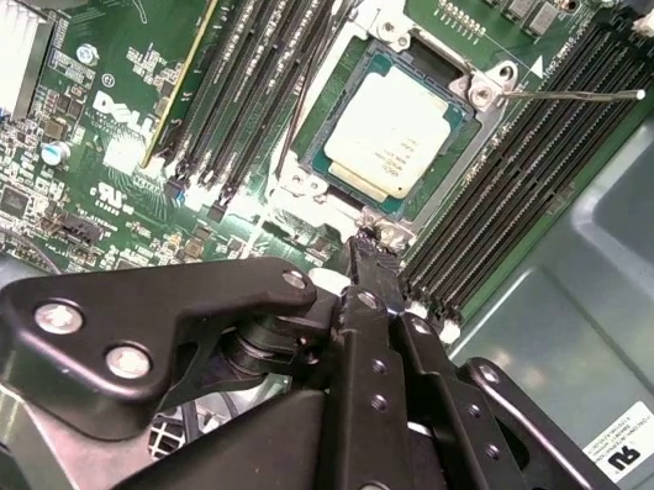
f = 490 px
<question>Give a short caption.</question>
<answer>Gripper working over a computer board</answer>
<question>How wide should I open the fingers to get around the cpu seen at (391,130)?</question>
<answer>43 mm</answer>
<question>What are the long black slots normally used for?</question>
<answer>Holding memory modules</answer>
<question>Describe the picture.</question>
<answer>A black robotic gripper reaches over a green Dell circuit board with a processor in an open socket between rows of black memory slots.</answer>
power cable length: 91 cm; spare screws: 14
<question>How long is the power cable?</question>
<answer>The power cable is 91 cm long.</answer>
